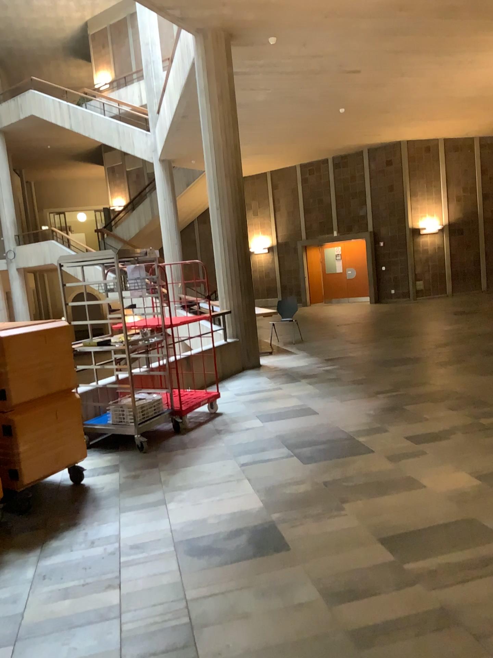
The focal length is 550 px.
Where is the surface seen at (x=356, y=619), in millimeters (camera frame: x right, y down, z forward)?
(462, 1235, 2311)

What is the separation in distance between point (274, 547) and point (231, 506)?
2.01 feet

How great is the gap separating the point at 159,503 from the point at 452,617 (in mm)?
1990

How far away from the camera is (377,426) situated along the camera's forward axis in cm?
477

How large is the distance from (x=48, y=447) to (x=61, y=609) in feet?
4.80

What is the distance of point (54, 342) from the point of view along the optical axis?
3912 mm

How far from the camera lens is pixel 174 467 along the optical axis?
4.28 m

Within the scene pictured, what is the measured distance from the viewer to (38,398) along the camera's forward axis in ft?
12.5

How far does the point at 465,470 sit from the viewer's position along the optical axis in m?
3.72

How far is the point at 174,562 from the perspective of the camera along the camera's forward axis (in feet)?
9.47

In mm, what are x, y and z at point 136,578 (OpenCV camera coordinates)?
(-565, 1273, 2773)

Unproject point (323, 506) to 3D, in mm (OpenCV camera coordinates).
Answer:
(473, 1113, 3398)

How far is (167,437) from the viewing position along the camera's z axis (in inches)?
195

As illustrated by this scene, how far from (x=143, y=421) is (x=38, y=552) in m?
1.90

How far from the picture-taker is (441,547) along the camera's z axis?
9.20 ft

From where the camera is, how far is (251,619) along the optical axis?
2.38 metres
